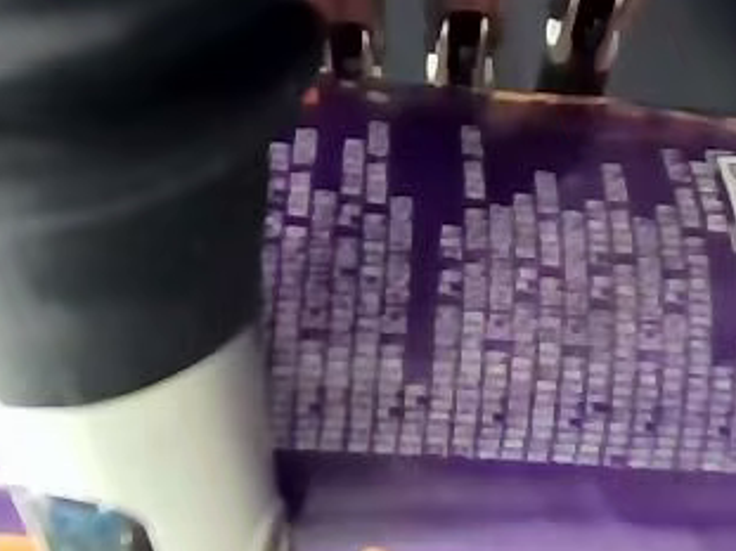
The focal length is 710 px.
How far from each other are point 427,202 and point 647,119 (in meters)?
0.039

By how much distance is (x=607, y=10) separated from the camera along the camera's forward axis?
11.9 cm

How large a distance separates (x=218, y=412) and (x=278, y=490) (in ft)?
0.062

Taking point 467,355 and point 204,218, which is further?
point 467,355

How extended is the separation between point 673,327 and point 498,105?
4.0cm

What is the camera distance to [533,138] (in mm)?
103

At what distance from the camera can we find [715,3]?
50.6cm

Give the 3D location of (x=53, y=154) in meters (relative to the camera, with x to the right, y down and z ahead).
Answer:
(-0.022, -0.008, 0.049)

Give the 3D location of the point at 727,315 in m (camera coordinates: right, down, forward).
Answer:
(0.047, 0.005, 0.096)

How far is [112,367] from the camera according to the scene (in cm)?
6.2

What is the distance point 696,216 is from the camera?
9.9 cm

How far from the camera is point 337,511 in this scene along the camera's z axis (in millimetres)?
93

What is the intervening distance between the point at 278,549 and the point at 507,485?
30 mm

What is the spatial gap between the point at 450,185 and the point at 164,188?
0.052 m

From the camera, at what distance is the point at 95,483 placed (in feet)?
0.228

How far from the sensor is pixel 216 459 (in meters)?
0.072

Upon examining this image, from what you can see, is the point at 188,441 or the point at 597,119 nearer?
the point at 188,441

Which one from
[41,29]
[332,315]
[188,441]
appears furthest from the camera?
[332,315]

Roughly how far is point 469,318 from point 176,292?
0.044 metres

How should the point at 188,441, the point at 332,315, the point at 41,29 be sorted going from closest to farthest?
the point at 41,29 < the point at 188,441 < the point at 332,315

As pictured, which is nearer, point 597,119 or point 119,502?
point 119,502

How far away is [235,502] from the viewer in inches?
3.00

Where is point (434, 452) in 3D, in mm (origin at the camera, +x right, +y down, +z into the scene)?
(8, 22, 93)
